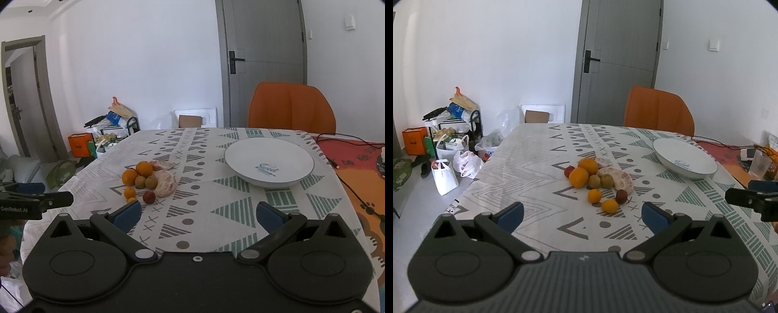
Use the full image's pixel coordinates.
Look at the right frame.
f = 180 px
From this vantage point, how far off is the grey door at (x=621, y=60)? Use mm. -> 1633 mm
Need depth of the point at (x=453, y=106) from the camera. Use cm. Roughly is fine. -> 142 cm
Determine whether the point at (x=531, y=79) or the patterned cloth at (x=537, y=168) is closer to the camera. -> the patterned cloth at (x=537, y=168)
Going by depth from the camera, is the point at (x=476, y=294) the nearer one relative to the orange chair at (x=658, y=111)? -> yes
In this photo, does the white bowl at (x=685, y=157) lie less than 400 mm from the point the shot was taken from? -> no
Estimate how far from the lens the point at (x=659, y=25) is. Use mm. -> 1435 mm
